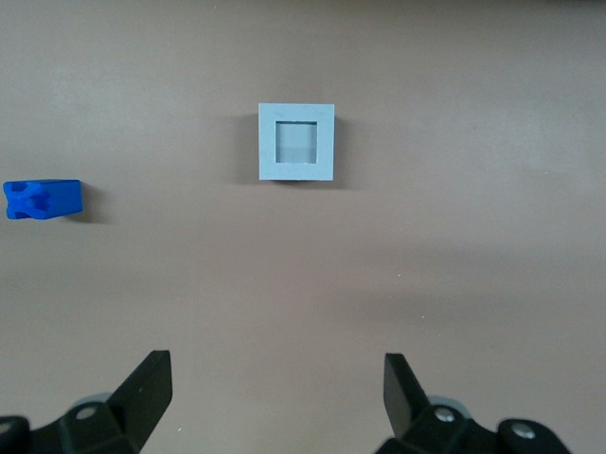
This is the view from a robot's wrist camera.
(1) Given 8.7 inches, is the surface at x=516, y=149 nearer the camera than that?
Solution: no
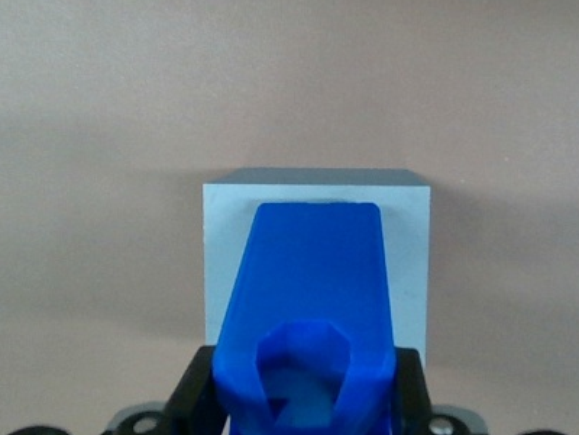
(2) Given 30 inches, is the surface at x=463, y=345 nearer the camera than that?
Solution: yes
